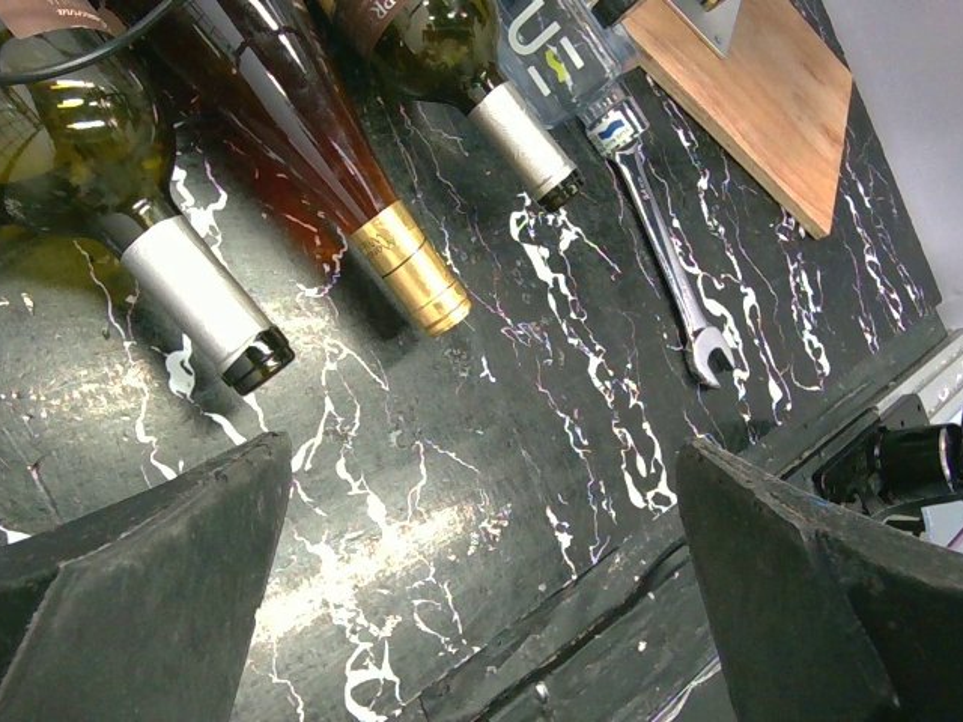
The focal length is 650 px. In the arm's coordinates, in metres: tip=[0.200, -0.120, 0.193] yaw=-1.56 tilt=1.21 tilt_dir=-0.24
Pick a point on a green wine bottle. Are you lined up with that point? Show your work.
Green wine bottle: pixel (57, 146)
Spot straight below the gripper: (267, 489)
Offset right in the image: about -0.098 m
Offset up in the image: about 0.107 m
Image right, in the arm's axes = (cos(yaw), sin(yaw)) = (cos(-1.56), sin(-1.56)) = (0.011, -1.000)
Image up, in the arm's axes = (-sin(yaw), cos(yaw)) = (1.000, 0.011)
Move = offset right * image right + offset up * image up = -0.098 * (0.011, -1.000) + 0.107 * (1.000, 0.011) = (0.106, 0.099) m
Target = tip + move = (0.200, -0.120) + (0.106, 0.099) = (0.306, -0.021) m
Distance to move = sqrt(0.106^2 + 0.099^2) = 0.145 m
Lined up (within 0.02 m)? 0.145 >= 0.02, so no
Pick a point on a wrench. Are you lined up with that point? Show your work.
Wrench: pixel (616, 131)
Spot straight below the gripper: (267, 489)
Offset right in the image: about 0.166 m
Offset up in the image: about 0.212 m
Image right, in the arm's axes = (cos(yaw), sin(yaw)) = (cos(-1.56), sin(-1.56)) = (0.011, -1.000)
Image up, in the arm's axes = (-sin(yaw), cos(yaw)) = (1.000, 0.011)
Move = offset right * image right + offset up * image up = 0.166 * (0.011, -1.000) + 0.212 * (1.000, 0.011) = (0.214, -0.164) m
Target = tip + move = (0.200, -0.120) + (0.214, -0.164) = (0.414, -0.284) m
Distance to move = sqrt(0.214^2 + (-0.164)^2) = 0.270 m
Lined up (within 0.02 m)? 0.270 >= 0.02, so no
